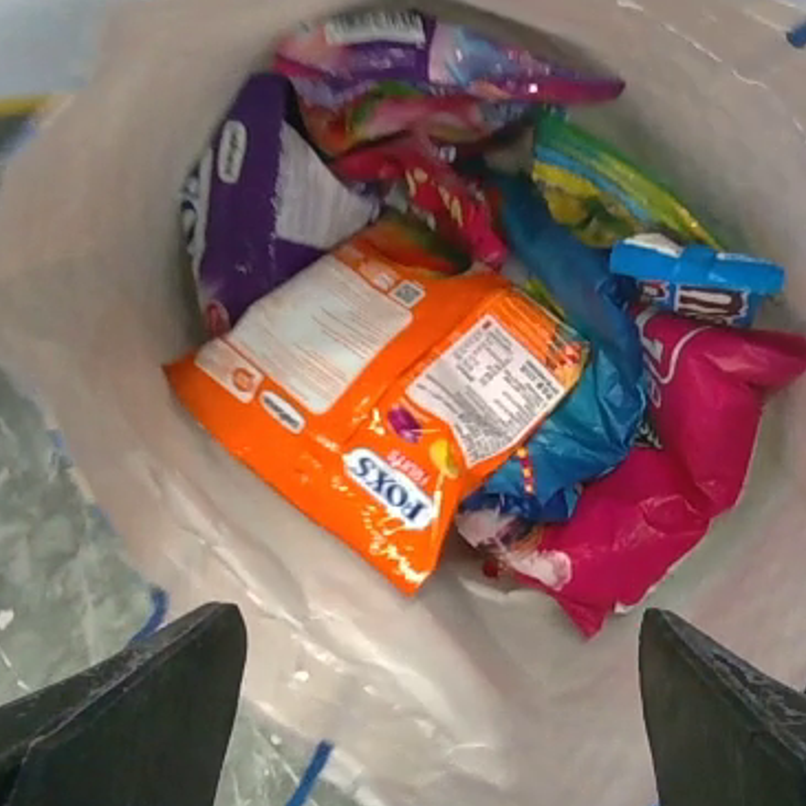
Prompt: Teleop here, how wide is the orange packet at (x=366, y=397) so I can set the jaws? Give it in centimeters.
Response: 12.0 cm

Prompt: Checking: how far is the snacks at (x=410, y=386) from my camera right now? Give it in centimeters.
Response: 35.8 cm

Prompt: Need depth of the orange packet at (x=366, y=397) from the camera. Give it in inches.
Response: 13.9 in

